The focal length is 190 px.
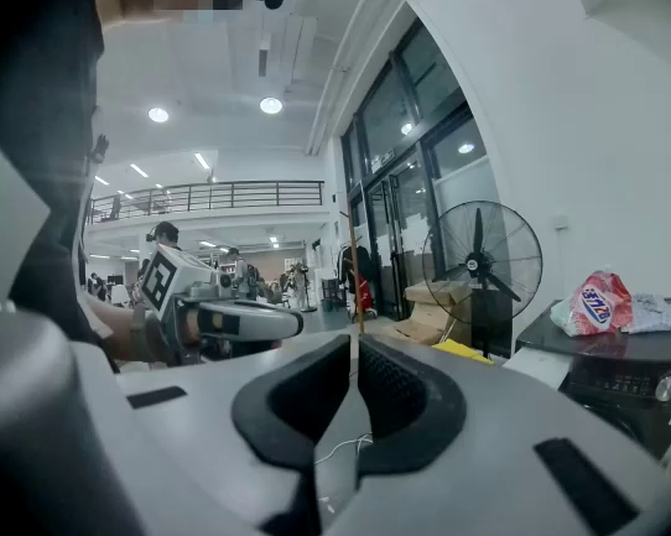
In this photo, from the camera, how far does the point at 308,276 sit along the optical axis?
5.34 m

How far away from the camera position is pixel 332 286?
15.670 feet

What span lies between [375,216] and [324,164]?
2926mm

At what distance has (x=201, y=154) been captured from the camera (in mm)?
4207

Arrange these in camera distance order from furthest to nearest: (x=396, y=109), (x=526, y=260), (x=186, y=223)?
(x=186, y=223)
(x=396, y=109)
(x=526, y=260)

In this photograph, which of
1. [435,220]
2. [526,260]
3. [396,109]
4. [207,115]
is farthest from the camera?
[207,115]

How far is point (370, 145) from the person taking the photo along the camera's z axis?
10.793ft

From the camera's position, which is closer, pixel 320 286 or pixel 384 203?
pixel 384 203

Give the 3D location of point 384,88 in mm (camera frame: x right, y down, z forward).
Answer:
(808, -3261, 2435)

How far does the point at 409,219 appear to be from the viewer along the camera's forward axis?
2.48m

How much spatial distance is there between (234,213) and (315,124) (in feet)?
10.44

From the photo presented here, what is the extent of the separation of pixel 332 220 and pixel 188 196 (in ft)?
13.58

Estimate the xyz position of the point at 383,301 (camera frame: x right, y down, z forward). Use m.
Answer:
(0.918, 0.665, 3.565)

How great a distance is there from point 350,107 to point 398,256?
3.48 meters

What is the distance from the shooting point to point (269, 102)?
10.735ft

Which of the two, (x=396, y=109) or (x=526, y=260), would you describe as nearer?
(x=526, y=260)

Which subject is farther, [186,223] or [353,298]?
[186,223]

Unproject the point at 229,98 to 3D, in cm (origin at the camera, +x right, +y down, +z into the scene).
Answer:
(-247.2, -360.1, 290.9)

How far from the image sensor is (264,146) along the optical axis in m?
4.88

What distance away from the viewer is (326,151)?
4.95 meters

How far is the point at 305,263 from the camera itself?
18.225ft

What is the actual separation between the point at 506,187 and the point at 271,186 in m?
5.37

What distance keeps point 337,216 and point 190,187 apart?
4260 millimetres
